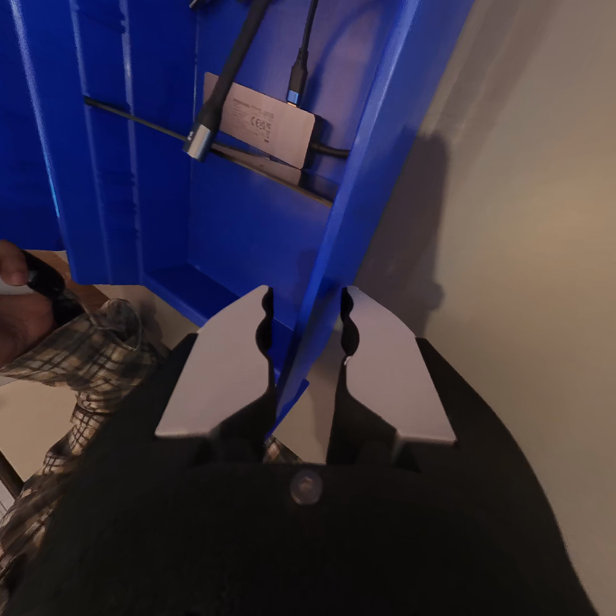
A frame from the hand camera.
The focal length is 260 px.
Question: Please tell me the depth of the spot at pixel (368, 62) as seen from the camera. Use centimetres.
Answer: Estimated at 14.9 centimeters.

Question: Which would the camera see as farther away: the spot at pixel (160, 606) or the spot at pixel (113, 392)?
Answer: That's the spot at pixel (113, 392).

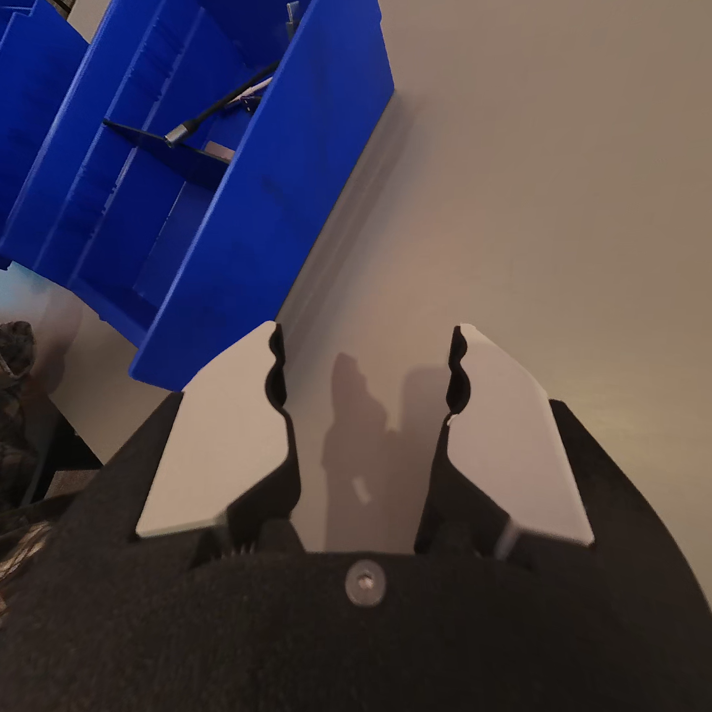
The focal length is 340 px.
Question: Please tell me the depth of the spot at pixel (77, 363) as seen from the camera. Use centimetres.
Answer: Estimated at 39.1 centimeters.

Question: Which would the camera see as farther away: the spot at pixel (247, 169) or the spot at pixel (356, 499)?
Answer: That's the spot at pixel (356, 499).

